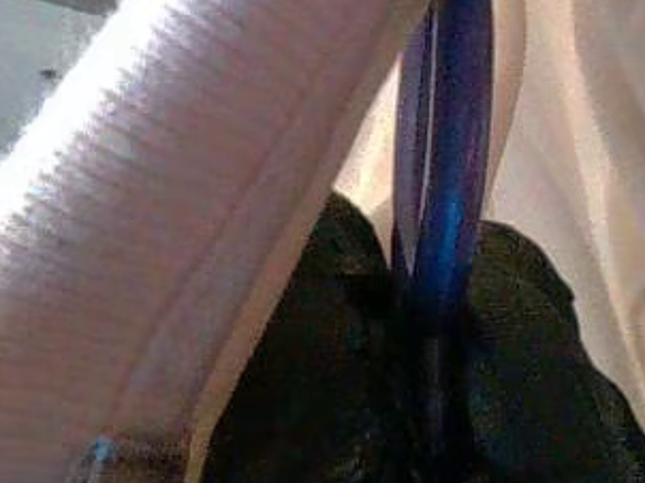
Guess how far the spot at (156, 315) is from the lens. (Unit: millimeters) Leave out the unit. 61
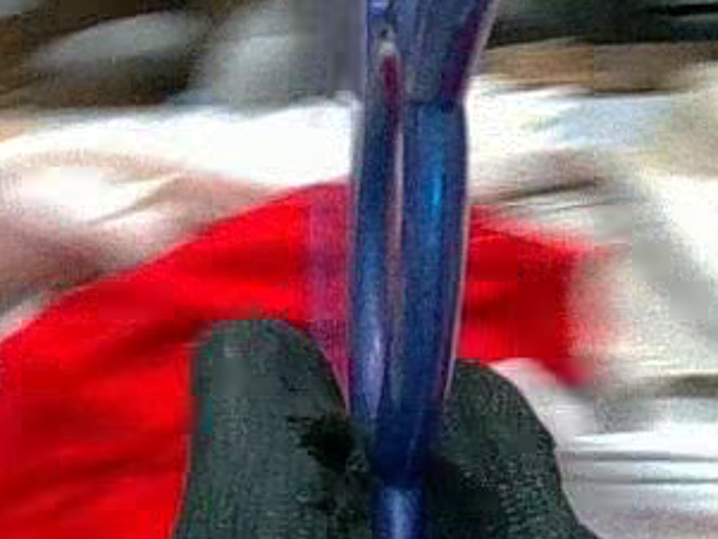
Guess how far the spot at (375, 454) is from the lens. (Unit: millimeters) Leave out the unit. 75
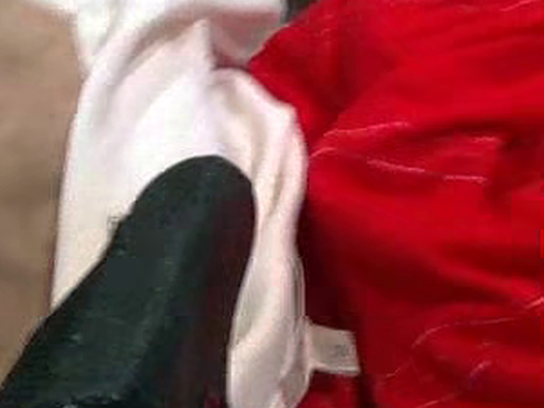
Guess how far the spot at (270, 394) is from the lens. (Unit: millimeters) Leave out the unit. 169
